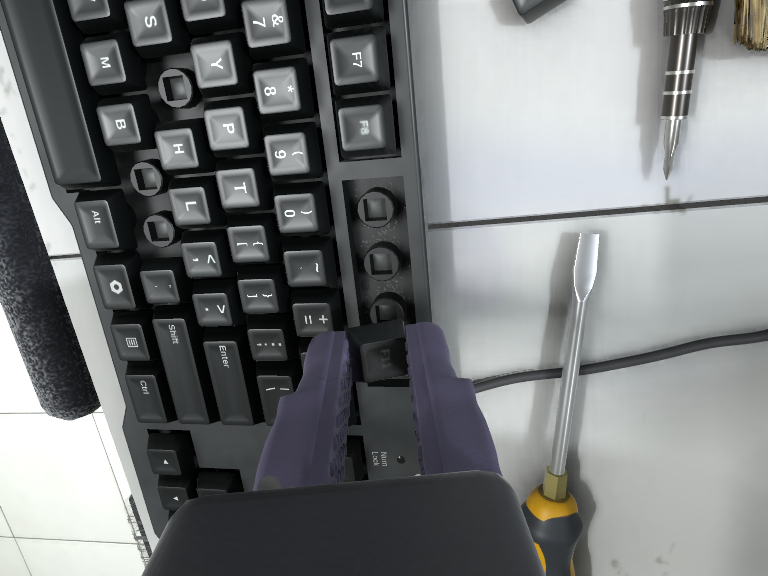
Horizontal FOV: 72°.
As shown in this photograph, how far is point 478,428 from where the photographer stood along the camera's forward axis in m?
0.11

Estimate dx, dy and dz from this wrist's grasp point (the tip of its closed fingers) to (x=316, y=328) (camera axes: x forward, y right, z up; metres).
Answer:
(0.021, -0.022, 0.006)

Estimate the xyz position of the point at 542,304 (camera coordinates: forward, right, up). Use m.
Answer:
(0.195, 0.058, -0.006)

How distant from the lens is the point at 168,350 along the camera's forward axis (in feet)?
0.67

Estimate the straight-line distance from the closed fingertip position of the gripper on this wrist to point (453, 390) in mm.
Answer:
48

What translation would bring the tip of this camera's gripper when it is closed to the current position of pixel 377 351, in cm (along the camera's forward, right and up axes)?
(-1.0, 0.0, 0.1)

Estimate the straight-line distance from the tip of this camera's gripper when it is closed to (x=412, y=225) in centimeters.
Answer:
4.3

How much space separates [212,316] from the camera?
195 mm

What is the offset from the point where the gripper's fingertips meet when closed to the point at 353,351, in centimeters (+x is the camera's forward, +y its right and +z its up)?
(-0.7, -0.7, 0.1)

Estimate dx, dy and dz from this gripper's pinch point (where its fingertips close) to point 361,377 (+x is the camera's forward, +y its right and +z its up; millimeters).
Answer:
(-7, -5, -7)

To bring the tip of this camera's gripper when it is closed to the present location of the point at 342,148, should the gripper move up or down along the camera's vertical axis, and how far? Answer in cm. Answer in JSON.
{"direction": "up", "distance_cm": 6.3}

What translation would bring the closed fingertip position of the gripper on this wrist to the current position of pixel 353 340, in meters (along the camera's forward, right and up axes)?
(-0.009, -0.007, 0.004)

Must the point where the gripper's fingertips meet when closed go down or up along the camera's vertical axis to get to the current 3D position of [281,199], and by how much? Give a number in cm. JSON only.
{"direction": "up", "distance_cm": 4.9}

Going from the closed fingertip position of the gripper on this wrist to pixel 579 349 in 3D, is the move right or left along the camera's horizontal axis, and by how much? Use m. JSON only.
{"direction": "right", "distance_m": 0.070}

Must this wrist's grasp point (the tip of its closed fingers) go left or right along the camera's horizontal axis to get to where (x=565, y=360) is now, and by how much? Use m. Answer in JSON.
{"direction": "right", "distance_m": 0.067}

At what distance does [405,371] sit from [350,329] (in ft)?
0.07

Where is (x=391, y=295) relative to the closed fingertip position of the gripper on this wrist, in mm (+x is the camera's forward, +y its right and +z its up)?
(23, 4, 17)

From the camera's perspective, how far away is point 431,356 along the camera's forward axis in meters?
0.14

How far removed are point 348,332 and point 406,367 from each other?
21mm

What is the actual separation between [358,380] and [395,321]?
21 mm
